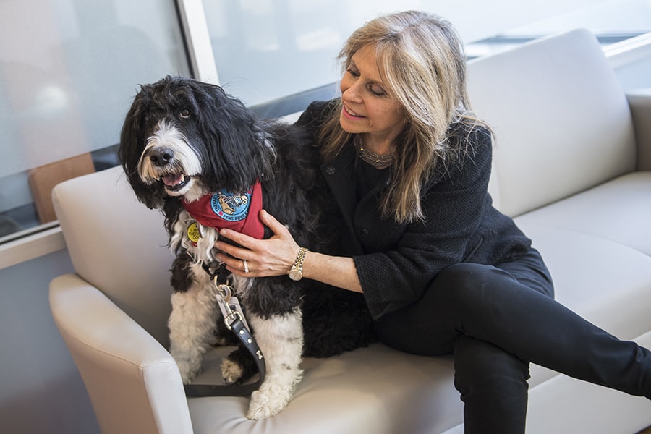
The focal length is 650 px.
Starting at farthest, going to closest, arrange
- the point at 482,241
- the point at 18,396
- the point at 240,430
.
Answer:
1. the point at 18,396
2. the point at 482,241
3. the point at 240,430

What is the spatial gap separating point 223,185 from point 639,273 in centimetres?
131

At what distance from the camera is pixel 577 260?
6.82 ft

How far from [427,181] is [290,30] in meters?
1.11

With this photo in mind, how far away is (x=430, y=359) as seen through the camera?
5.64 feet

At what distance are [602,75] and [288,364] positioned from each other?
182cm

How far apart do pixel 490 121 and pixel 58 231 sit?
153cm

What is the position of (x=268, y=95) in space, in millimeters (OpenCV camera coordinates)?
(-217, -465, 2496)

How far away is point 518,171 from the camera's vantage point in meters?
2.43

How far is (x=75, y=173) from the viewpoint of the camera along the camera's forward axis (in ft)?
6.95

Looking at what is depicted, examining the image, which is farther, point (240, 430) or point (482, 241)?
point (482, 241)

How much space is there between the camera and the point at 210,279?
1.67 m

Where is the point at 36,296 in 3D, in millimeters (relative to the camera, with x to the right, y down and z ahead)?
(-943, 261, 2135)

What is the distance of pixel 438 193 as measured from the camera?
66.6 inches

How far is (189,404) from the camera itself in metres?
1.68

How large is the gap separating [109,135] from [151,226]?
42cm

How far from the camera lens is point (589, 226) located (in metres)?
2.29

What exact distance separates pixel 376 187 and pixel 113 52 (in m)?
1.01

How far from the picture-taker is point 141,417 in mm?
1464

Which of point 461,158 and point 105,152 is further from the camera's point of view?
point 105,152

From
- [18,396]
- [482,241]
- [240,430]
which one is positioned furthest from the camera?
[18,396]

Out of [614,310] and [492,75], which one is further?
[492,75]

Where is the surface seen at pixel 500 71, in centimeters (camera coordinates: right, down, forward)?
(66, -55, 247)
